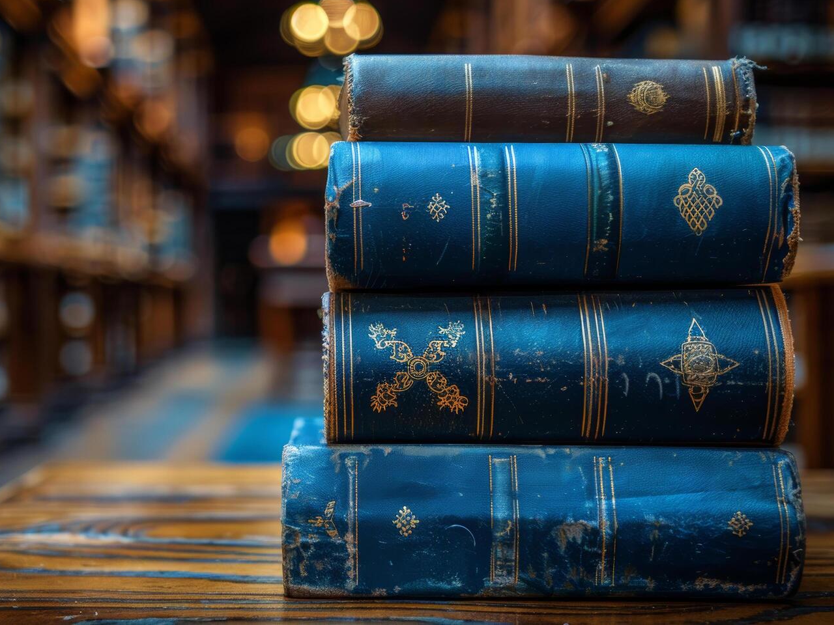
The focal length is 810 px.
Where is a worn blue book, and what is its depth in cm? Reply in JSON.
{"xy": [541, 520], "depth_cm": 37.8}
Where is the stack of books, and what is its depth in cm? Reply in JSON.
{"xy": [552, 338], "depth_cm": 38.5}
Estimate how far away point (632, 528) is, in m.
0.376
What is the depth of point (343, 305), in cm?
39.4
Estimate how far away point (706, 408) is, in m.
0.380
